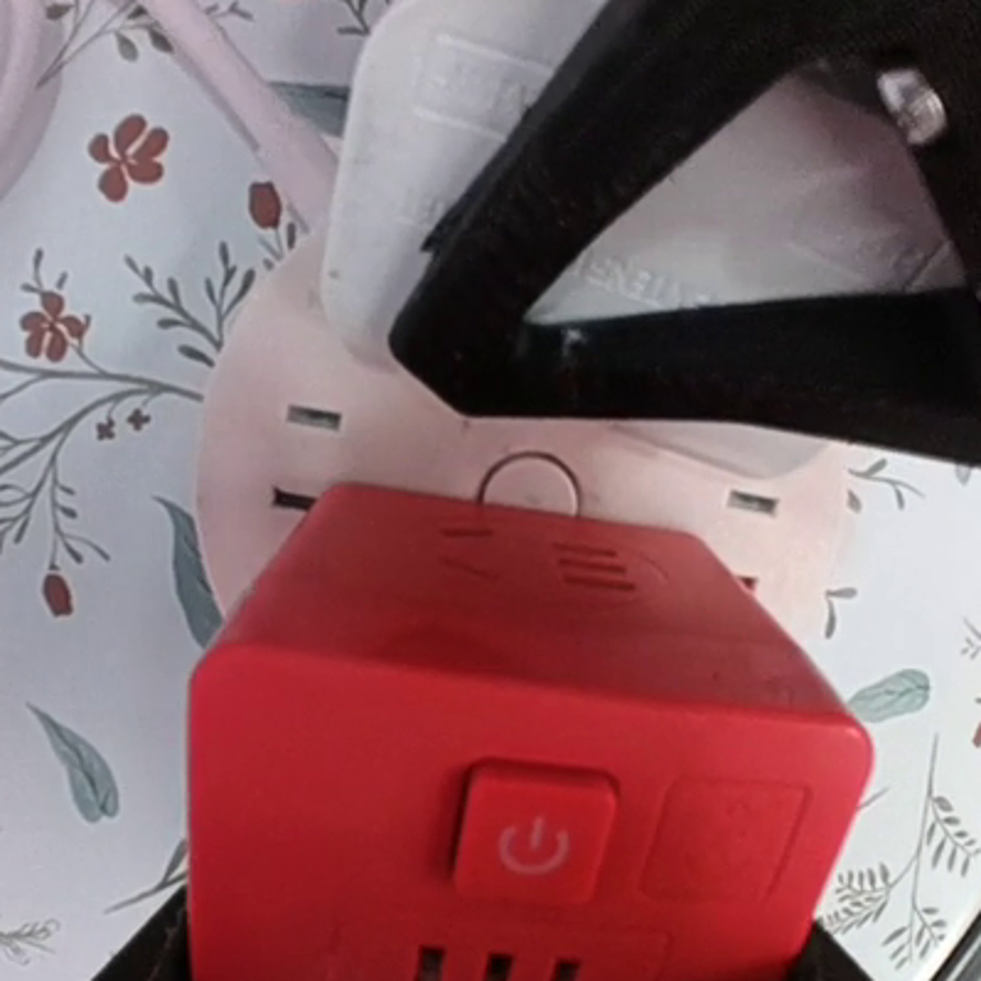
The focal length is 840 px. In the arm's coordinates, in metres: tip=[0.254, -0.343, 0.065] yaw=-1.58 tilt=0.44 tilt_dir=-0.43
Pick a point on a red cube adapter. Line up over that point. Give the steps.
Red cube adapter: at (520, 807)
Going straight down, the gripper lands at: (477, 933)
Offset right in the image ≈ -0.002 m
Offset up in the image ≈ 0.030 m
Image right, in the arm's axes = (cos(yaw), sin(yaw)) = (cos(-1.58), sin(-1.58)) = (-0.009, -1.000)
Image up, in the arm's axes = (-sin(yaw), cos(yaw)) = (1.000, -0.009)
Move = offset right · image right + offset up · image up = -0.002 · (-0.009, -1.000) + 0.030 · (1.000, -0.009) = (0.030, 0.002) m
New position = tip + move = (0.254, -0.343) + (0.030, 0.002) = (0.284, -0.341) m
Distance to move = √(0.030² + 0.002²) = 0.030 m
Lined up before the move (within 0.02 m)? 0.030 ≥ 0.02, so no
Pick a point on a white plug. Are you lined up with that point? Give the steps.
White plug: at (458, 106)
Going straight down, the gripper lands at: (477, 933)
Offset right in the image ≈ -0.006 m
Offset up in the image ≈ 0.089 m
Image right, in the arm's axes = (cos(yaw), sin(yaw)) = (cos(-1.58), sin(-1.58)) = (-0.009, -1.000)
Image up, in the arm's axes = (-sin(yaw), cos(yaw)) = (1.000, -0.009)
Move = offset right · image right + offset up · image up = -0.006 · (-0.009, -1.000) + 0.089 · (1.000, -0.009) = (0.089, 0.005) m
New position = tip + move = (0.254, -0.343) + (0.089, 0.005) = (0.343, -0.338) m
Distance to move = √(0.089² + 0.005²) = 0.089 m
Lined up (within 0.02 m)? 0.089 ≥ 0.02, so no
